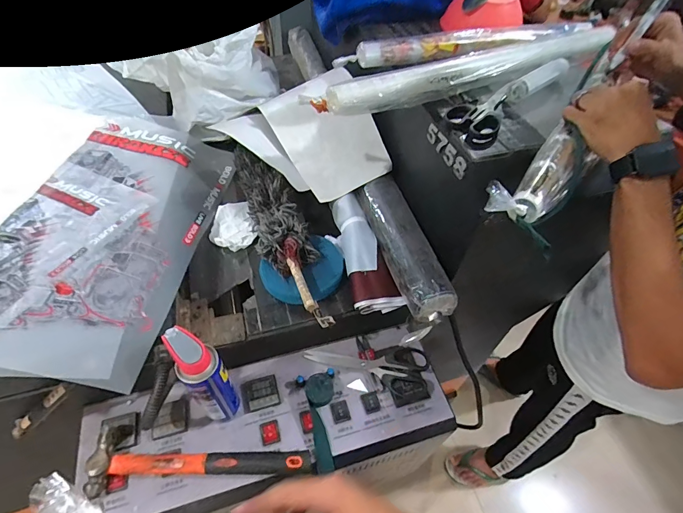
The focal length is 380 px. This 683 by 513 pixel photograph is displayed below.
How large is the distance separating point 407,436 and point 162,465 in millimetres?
350

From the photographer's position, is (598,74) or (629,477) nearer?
(598,74)

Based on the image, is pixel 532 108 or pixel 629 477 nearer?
pixel 532 108

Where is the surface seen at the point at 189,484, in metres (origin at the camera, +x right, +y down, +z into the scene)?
(-0.211, 0.316, 0.524)

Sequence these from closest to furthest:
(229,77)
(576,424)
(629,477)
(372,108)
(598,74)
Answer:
(372,108), (598,74), (229,77), (576,424), (629,477)

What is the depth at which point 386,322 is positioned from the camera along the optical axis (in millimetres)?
807

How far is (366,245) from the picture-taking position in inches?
25.21

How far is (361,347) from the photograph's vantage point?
0.658 meters

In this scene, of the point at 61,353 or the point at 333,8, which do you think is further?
the point at 333,8

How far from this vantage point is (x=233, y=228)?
72.8 centimetres

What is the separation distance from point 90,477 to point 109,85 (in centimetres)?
82.3

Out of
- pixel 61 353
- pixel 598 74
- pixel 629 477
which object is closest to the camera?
pixel 61 353

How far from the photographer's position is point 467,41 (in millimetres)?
680

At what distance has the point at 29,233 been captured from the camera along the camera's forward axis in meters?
0.564

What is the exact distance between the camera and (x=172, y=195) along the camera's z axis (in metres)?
0.685

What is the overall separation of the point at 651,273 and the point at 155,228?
2.286 ft

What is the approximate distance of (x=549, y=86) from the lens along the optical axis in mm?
637

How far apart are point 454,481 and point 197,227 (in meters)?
1.268

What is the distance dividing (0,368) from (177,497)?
27.4 centimetres

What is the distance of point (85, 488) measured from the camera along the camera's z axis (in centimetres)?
48.9

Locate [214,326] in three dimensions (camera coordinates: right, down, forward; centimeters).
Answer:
(-19.6, 10.8, 58.2)

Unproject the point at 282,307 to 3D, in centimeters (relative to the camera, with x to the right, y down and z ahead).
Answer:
(-9.6, 8.3, 61.4)

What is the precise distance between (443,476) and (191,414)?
3.743 feet
